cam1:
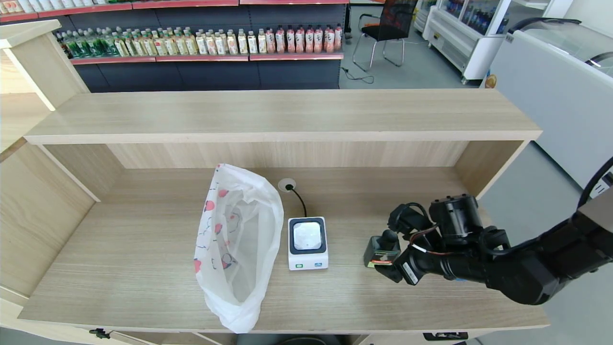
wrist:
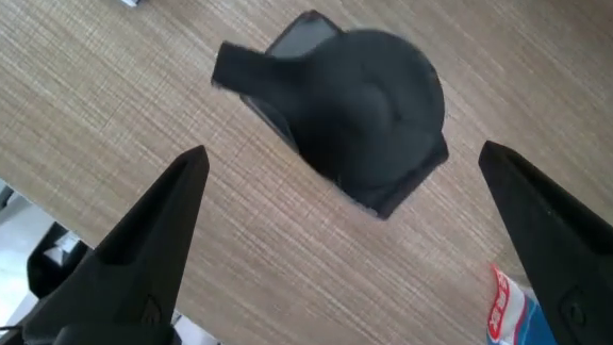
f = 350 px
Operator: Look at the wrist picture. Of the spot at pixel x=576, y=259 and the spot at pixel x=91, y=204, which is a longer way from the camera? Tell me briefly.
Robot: I'd go with the spot at pixel x=91, y=204.
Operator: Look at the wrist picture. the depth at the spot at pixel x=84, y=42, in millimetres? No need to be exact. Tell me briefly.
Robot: 188 mm.
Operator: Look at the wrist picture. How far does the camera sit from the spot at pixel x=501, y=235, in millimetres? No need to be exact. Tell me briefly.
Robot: The camera is 199 mm from the spot at pixel x=501, y=235.
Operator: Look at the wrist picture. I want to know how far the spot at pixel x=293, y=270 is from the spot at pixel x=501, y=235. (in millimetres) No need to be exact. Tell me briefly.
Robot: It comes to 122 mm.
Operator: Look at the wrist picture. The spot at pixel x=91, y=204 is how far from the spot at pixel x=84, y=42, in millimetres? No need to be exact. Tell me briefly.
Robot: That's roughly 88 mm.
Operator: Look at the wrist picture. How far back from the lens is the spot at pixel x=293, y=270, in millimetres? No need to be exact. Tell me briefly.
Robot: It's about 198 mm away.
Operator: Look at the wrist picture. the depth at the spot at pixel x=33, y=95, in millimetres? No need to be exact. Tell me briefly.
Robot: About 189 mm.
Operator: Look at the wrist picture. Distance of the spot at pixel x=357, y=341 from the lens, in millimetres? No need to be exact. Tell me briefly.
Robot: About 201 mm from the camera.
